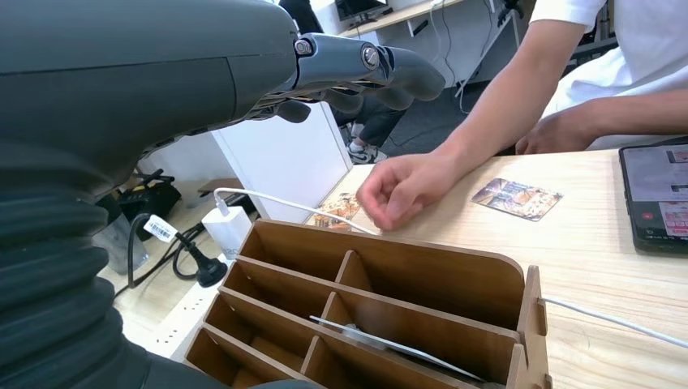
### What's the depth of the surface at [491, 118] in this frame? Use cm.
45.8 cm.

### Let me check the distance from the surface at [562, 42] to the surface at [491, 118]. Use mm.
138 mm.

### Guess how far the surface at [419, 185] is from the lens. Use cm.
39.7 cm.

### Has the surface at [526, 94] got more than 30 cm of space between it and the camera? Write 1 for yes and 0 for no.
1

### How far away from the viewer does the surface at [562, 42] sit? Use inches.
17.9 in.

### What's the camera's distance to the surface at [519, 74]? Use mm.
469 mm.

